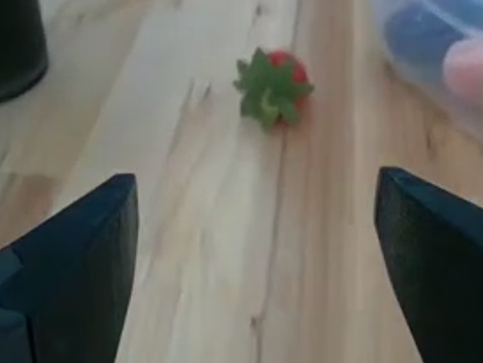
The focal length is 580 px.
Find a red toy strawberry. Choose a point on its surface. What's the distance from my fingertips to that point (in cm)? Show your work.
Where the fingertips would meet: pixel (253, 197), depth ~ 11.0 cm
Red toy strawberry: pixel (275, 87), depth ~ 27.2 cm
Ahead = object depth - fingertip depth = 27.2 - 11.0 = 16.2 cm
Right of the fingertips ~ 2.5 cm
Down from the fingertips ~ -2.3 cm
Total distance = sqrt(ahead**2 + right**2 + down**2) = sqrt(16.2**2 + 2.5**2 + (-2.3)**2) = 16.6 cm
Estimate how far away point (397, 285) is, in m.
0.096
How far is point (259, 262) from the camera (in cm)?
22.6
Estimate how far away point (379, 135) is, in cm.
27.2
